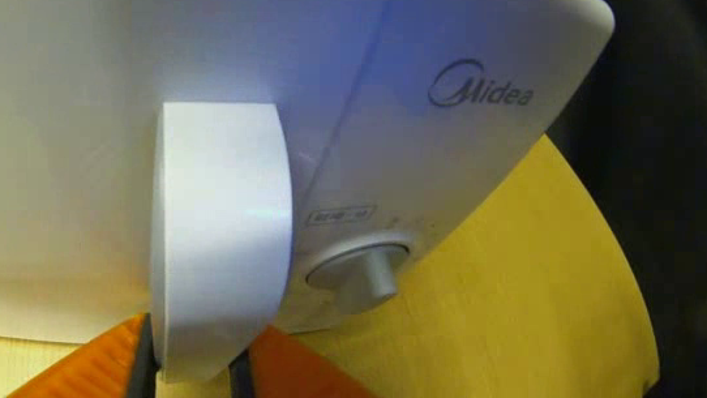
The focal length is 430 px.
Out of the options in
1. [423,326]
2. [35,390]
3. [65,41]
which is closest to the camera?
[65,41]

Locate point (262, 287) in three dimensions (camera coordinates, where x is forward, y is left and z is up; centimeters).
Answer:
(7.0, 1.5, -1.8)

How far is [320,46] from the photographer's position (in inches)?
2.61

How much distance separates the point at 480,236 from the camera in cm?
38.9

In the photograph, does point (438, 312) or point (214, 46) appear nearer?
point (214, 46)

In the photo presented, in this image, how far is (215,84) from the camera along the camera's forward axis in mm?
65

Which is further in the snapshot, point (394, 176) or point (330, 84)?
point (394, 176)

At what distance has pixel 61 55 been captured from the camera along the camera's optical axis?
0.049 metres

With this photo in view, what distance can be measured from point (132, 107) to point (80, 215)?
0.138 ft

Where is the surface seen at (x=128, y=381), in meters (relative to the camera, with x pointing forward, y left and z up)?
(0.089, 0.052, -0.057)

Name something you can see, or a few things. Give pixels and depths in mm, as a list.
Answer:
- round knob (356, 270): 144 mm
- white door handle (218, 215): 62 mm

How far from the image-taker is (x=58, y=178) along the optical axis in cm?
7.1

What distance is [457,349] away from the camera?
1.005 ft

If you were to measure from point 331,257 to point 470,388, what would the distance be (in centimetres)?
23.6

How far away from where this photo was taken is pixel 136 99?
62mm

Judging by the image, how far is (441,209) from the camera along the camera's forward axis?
5.40 inches

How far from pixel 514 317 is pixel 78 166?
0.367 metres
